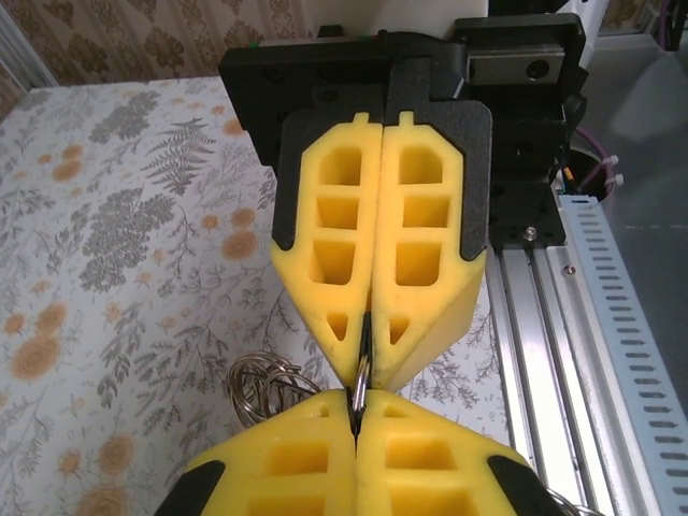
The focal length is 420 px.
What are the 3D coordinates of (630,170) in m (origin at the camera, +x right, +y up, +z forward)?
(0.315, 0.098, 0.462)

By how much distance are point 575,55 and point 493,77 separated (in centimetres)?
2.2

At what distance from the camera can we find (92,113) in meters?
0.65

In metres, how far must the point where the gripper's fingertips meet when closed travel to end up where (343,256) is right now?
0.04

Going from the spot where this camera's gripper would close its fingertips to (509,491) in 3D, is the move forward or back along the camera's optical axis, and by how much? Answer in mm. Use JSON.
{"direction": "back", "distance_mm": 39}

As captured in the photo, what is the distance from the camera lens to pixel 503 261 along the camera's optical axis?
41.2 centimetres

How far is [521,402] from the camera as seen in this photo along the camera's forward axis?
33.2 centimetres

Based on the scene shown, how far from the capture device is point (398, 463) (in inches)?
2.80

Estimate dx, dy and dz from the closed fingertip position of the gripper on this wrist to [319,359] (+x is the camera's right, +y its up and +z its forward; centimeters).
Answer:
(-2.6, -5.5, 27.6)

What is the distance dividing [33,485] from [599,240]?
0.54 m

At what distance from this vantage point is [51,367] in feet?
1.29

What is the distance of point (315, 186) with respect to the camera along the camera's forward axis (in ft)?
0.34

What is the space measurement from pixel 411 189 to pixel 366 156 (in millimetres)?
14

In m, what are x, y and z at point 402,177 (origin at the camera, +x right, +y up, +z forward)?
(0.014, 0.020, 0.103)

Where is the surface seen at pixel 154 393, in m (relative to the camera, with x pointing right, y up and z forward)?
(-0.170, -0.119, 0.366)

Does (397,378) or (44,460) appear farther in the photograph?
(44,460)

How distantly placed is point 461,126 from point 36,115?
2.590ft

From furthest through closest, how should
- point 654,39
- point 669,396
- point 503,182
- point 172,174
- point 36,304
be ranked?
point 654,39 > point 172,174 > point 36,304 > point 669,396 > point 503,182

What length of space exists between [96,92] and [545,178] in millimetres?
765

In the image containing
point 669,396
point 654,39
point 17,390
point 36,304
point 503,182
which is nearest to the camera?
point 503,182

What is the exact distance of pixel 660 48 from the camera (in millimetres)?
587

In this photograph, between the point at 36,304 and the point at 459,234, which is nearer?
the point at 459,234

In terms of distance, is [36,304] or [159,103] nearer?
[36,304]

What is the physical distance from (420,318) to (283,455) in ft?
0.13

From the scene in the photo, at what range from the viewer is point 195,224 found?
18.98 inches

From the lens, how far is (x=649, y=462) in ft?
0.98

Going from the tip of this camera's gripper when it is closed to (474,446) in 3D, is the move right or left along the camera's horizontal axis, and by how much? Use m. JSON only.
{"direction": "right", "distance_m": 0.018}
